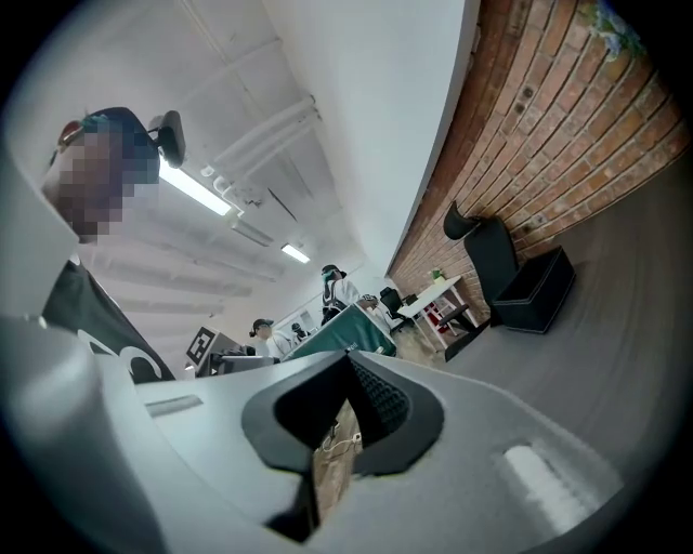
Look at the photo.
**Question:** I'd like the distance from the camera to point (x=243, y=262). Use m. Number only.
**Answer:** 3.44

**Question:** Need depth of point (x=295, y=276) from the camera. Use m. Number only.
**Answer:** 5.00

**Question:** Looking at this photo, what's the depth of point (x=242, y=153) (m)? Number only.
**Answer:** 1.14

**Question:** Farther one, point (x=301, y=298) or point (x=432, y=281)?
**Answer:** point (x=301, y=298)

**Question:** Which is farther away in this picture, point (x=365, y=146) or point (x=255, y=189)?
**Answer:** point (x=255, y=189)

